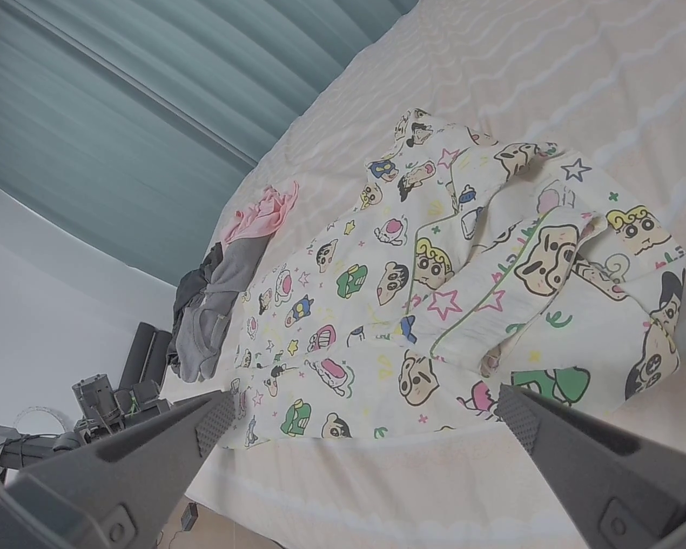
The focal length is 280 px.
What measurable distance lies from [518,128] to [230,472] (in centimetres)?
62.3

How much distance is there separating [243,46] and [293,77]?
0.305 metres

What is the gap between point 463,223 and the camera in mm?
236

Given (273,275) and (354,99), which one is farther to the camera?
(354,99)

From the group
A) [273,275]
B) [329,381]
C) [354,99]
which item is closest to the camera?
[329,381]

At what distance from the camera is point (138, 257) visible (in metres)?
2.165

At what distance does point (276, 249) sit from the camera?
611 millimetres

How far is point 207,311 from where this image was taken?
0.652 metres

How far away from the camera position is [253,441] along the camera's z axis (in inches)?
14.27

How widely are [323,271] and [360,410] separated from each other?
0.658 feet

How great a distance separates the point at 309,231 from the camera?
514mm

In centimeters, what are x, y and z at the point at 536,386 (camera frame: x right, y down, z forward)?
(11.0, 6.6, 13.4)

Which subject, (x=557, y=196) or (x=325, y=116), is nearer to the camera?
(x=557, y=196)

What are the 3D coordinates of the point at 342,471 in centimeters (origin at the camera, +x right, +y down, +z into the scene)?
(-0.2, 19.2, 24.2)

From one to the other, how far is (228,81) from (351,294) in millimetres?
1509

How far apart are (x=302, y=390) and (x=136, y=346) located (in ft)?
8.209

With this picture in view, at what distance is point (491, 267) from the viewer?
194 mm

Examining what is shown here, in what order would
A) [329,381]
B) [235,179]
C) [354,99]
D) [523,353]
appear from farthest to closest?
[235,179], [354,99], [329,381], [523,353]

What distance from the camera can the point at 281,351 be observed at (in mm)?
417

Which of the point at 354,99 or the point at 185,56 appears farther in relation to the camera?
the point at 185,56

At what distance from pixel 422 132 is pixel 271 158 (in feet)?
3.515

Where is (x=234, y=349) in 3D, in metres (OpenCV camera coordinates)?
(-0.234, 0.163, 0.576)

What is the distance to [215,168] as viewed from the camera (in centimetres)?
162.3
